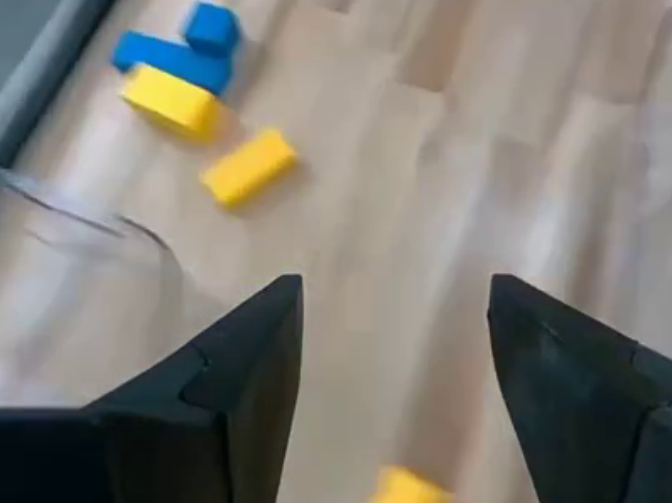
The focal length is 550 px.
- To back off from the blue cube at column 210, row 34, should the gripper head left or right in the camera's view?
- Right
- Reading the photo as a north-up map, which of the yellow block at column 240, row 174 or the blue cube at column 210, row 34 would you reach first when walking in from its northern edge?
- The blue cube
